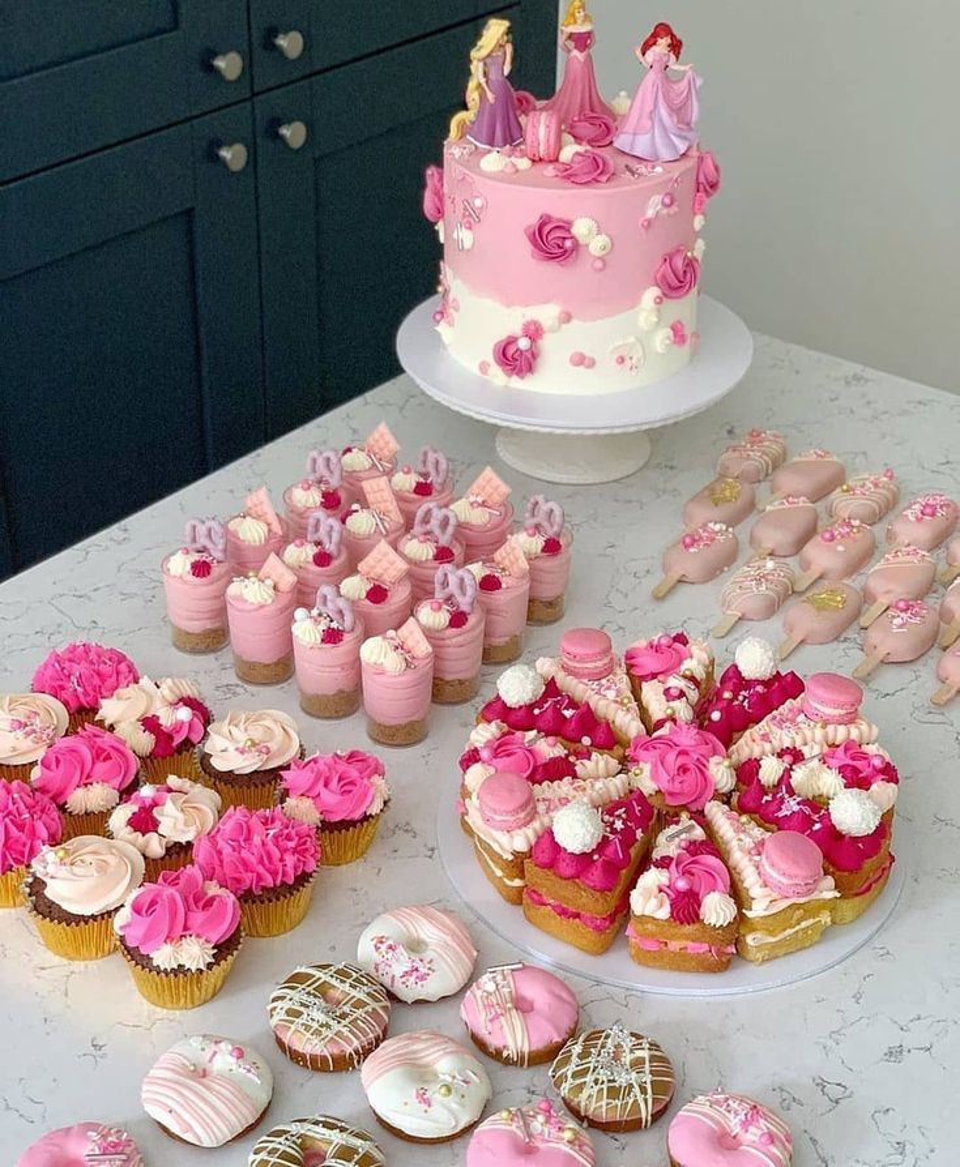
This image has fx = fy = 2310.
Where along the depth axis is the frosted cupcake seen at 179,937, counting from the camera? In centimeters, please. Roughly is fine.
Approximately 136 centimeters.

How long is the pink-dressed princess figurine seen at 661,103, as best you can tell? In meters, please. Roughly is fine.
Approximately 0.10 meters.

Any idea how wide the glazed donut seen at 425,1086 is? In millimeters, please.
Approximately 74 millimeters.

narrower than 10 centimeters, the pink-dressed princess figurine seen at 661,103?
Yes.

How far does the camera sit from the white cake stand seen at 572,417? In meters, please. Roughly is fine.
Approximately 1.76 meters.

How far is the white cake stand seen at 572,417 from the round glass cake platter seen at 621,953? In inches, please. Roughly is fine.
Approximately 19 inches.

